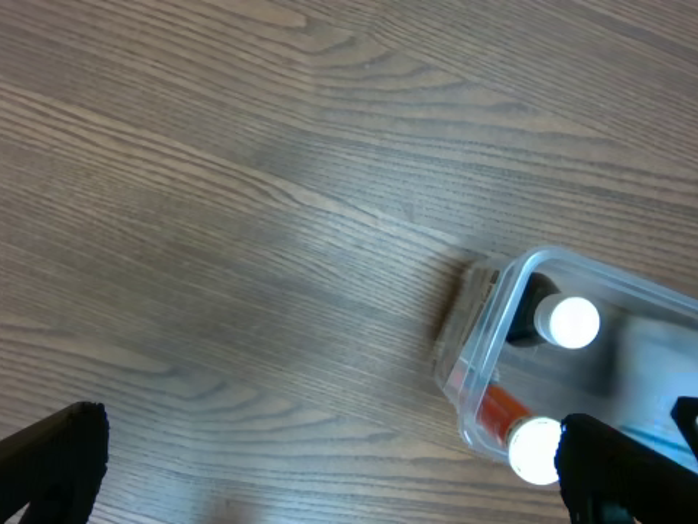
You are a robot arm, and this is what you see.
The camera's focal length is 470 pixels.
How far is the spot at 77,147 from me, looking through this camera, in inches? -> It's 13.3 inches away.
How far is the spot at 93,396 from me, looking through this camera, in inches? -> It's 13.7 inches away.
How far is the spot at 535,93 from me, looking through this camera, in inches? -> It's 15.1 inches away.
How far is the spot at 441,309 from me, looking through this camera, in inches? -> It's 15.0 inches away.
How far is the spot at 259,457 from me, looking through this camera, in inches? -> It's 14.5 inches away.
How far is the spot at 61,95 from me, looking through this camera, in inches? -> It's 13.2 inches away.
